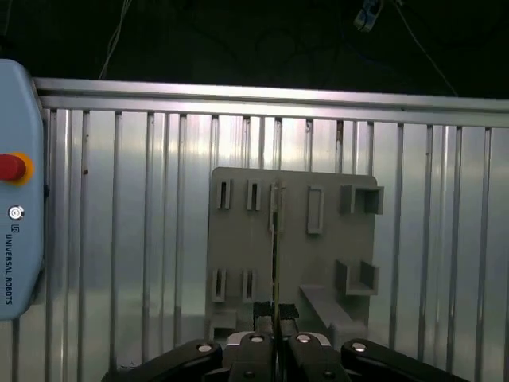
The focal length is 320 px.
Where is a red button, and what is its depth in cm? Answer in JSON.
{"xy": [13, 167], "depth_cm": 33.1}
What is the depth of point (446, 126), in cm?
40.7
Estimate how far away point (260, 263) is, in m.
0.390
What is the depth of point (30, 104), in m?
0.352
